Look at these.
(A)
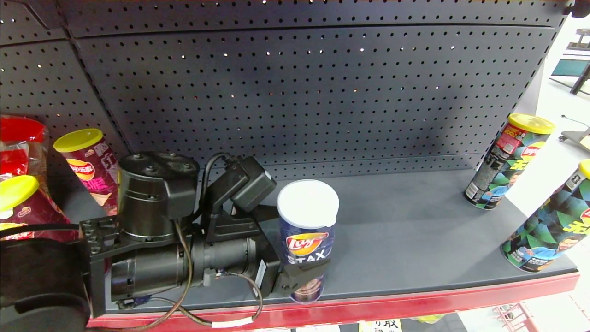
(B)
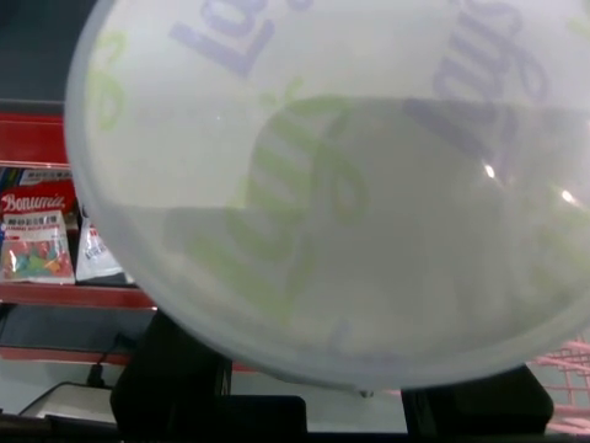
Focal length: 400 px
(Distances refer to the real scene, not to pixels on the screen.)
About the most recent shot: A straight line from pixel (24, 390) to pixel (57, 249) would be 60 cm long.
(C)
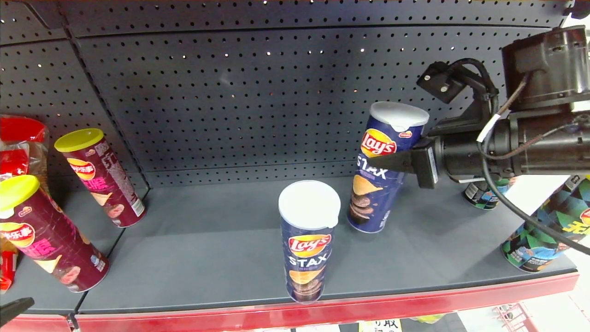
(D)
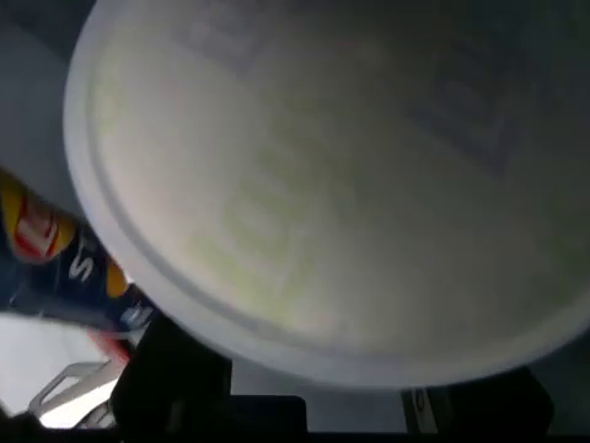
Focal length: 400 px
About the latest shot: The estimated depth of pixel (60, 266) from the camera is 17 cm.
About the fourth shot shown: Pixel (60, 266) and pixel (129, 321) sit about 7 cm from each other.
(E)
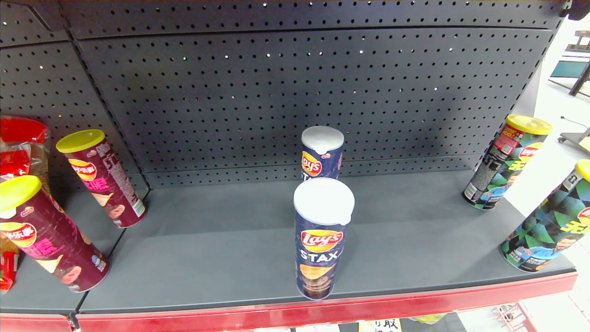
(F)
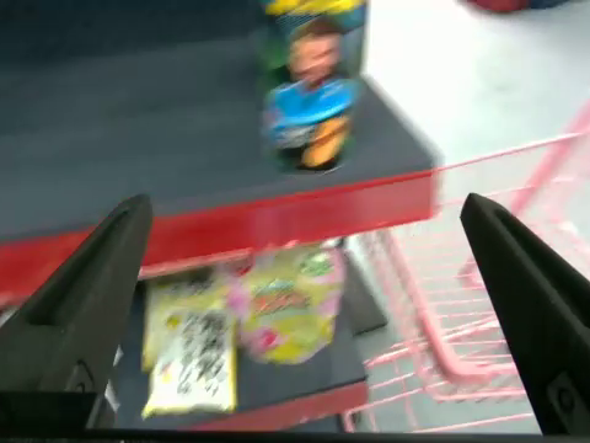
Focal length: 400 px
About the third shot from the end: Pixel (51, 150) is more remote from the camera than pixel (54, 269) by 19 cm.
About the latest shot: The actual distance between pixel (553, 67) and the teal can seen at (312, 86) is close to 295 cm.
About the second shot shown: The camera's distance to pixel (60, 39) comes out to 29 cm.
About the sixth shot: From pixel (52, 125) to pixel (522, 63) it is 294 cm.
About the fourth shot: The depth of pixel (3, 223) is 14 cm.
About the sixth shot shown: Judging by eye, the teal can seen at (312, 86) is 25 cm from the camera.
